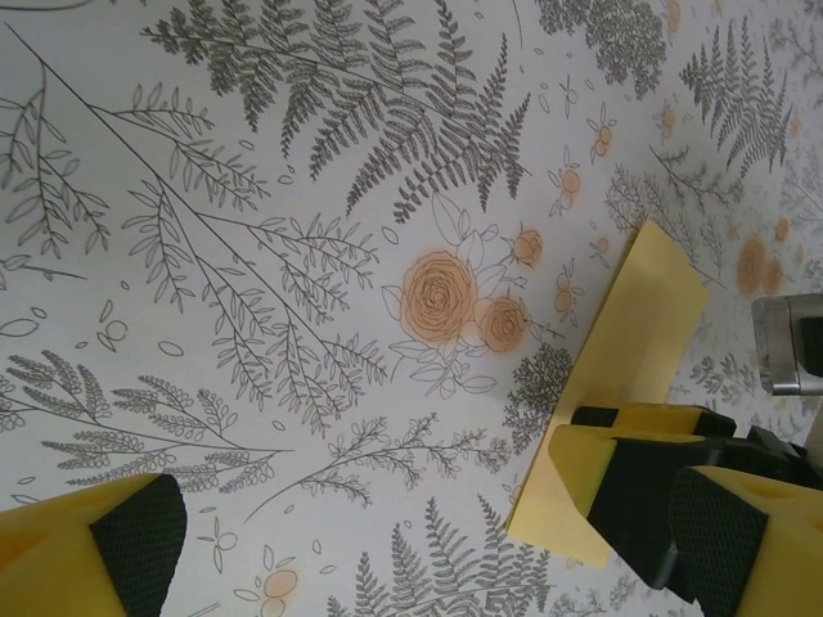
> Please report the distance between the fingertips and the paper at <637, 321>. In mm, please.
248 millimeters
